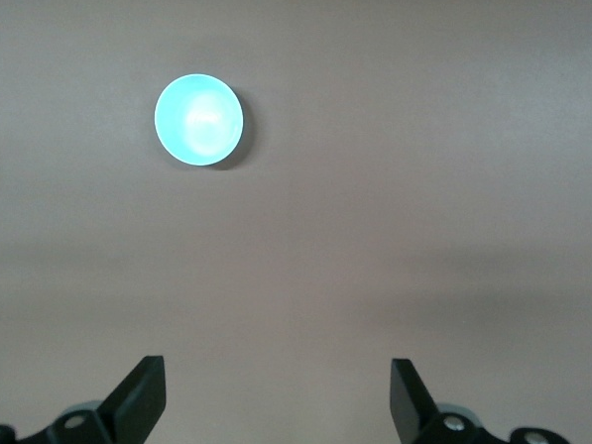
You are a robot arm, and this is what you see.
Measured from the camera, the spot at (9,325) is 63 cm away.
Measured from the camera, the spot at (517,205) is 55 cm away.
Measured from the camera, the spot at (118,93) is 56 cm away.
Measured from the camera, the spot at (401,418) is 13 cm away.
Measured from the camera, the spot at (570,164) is 54 cm away.
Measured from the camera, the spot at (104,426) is 11 cm away.
